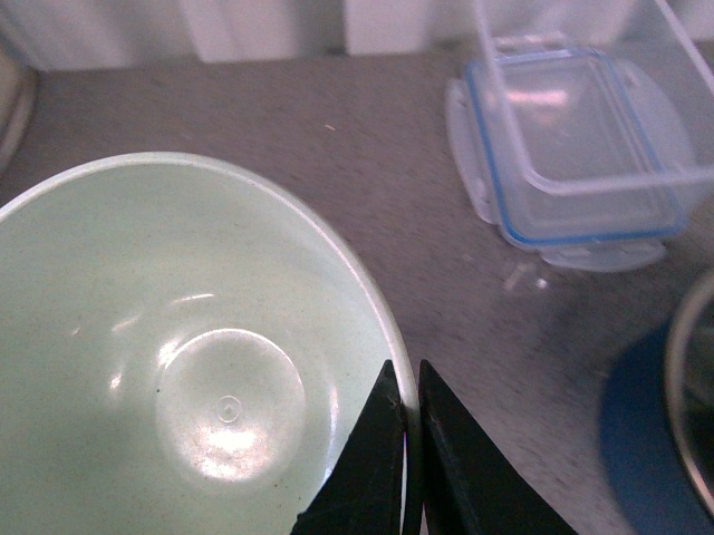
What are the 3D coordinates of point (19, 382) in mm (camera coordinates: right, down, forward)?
(-99, 32, 129)

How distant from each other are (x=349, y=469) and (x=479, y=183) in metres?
0.320

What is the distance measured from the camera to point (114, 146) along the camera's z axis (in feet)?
1.314

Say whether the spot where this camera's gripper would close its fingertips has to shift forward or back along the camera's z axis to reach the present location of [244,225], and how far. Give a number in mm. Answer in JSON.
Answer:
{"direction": "forward", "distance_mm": 20}

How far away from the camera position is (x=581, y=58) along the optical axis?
0.407 meters

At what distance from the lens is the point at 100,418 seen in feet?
0.464

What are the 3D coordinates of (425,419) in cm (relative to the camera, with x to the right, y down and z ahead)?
(1.2, 2.7, 8.1)

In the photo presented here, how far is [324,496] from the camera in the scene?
0.206 ft

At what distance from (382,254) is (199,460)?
21.8cm

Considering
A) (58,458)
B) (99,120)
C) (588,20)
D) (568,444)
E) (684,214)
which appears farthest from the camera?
(99,120)

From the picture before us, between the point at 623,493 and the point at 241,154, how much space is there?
367 mm

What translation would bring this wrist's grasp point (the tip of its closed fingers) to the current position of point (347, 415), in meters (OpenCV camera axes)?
(-0.011, 0.020, 0.032)

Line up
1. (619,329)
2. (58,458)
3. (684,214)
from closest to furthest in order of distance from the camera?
(58,458), (619,329), (684,214)

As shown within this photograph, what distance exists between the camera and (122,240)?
12.9 centimetres

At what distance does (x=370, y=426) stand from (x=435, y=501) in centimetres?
1.7

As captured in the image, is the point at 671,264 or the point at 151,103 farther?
the point at 151,103

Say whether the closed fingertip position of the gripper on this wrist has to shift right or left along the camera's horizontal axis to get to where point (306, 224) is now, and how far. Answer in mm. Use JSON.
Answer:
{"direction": "left", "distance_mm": 18}

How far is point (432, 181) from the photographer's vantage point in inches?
14.16

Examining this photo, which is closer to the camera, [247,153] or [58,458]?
[58,458]

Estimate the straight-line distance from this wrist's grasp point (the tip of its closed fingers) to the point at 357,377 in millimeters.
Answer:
30

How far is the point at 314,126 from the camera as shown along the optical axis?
397 millimetres

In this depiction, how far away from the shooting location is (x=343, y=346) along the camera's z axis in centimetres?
13.2

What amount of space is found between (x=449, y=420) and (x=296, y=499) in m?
0.077

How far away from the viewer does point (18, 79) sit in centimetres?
37.5

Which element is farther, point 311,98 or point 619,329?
point 311,98

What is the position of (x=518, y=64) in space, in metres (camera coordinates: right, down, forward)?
(0.146, -0.191, 0.402)

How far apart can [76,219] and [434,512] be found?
0.360 feet
